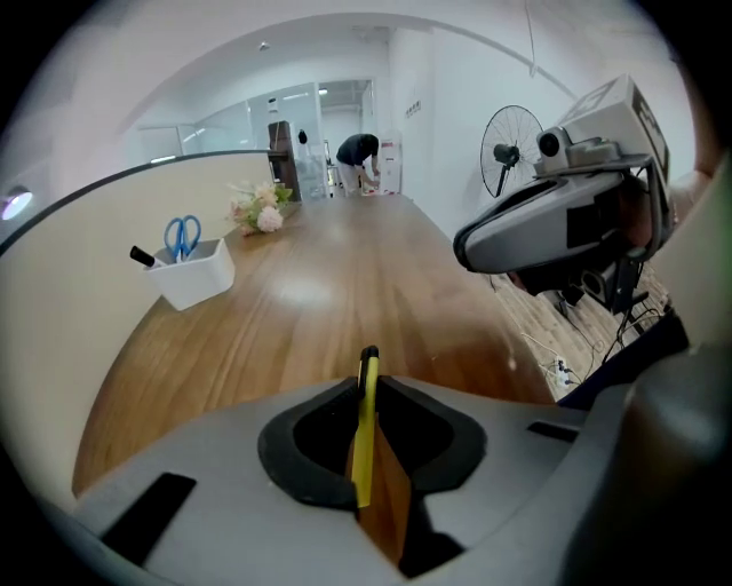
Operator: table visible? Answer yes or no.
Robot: yes
